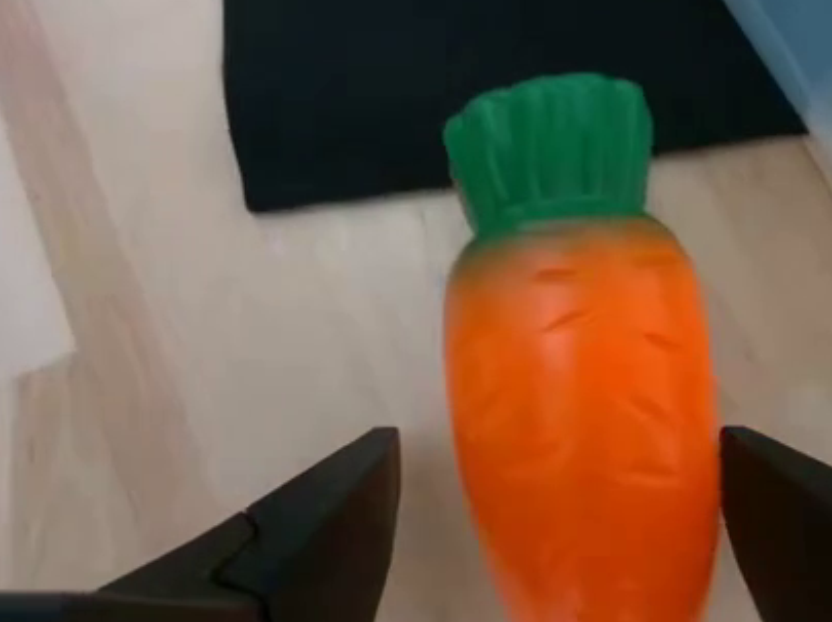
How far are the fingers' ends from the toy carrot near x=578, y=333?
3 cm
